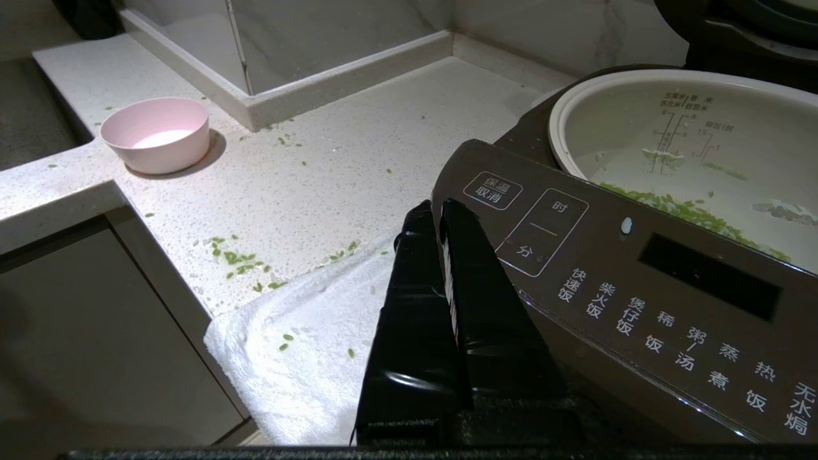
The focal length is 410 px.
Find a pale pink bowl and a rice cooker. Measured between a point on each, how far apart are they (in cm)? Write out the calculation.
Pale pink bowl: pixel (154, 133), depth ≈ 53.2 cm
Rice cooker: pixel (703, 305), depth ≈ 13.8 cm
Offset in the image plane ≈ 46.0 cm
Depth offset = 53.2 - 13.8 = 39.4 cm
Straight-line distance = sqrt(offset in the image plane^2 + depth offset^2) = sqrt(46.0^2 + 39.4^2) = 60.6 cm
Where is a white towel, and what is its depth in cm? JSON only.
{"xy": [296, 384], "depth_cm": 30.6}
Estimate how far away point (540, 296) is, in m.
0.14
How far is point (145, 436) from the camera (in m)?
0.77
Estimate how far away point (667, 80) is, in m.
0.33
